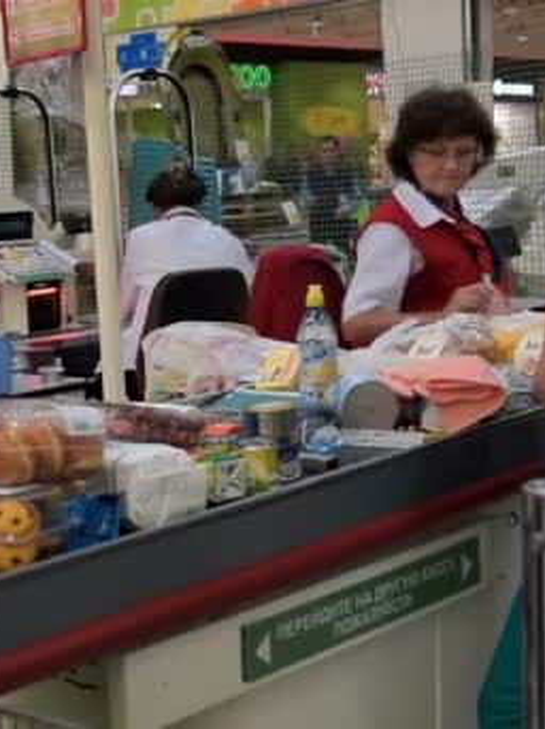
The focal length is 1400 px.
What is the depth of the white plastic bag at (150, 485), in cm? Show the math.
Edge pixels: (110, 482), (206, 482)
True span ≈ 15.1 cm
Span in the image = 206 - 110 = 96 px
Distance from the camera = focal length * true span / span in the image = 1400 * 15.1 / 96 = 220.2 cm
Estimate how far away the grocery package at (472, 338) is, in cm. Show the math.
Edge pixels: (448, 331), (491, 331)
True span ≈ 9.4 cm
Span in the image = 491 - 448 = 43 px
Distance from the camera = focal length * true span / span in the image = 1400 * 9.4 / 43 = 306.0 cm
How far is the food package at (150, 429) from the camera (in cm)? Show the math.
Edge pixels: (105, 411), (205, 425)
True span ≈ 18.1 cm
Span in the image = sqrt((205 - 105)^2 + (425 - 411)^2) = 101 px
Distance from the camera = focal length * true span / span in the image = 1400 * 18.1 / 101 = 250.9 cm
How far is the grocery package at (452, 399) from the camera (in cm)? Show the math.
Edge pixels: (382, 380), (504, 380)
True span ≈ 23.8 cm
Span in the image = 504 - 382 = 122 px
Distance from the camera = focal length * true span / span in the image = 1400 * 23.8 / 122 = 273.1 cm
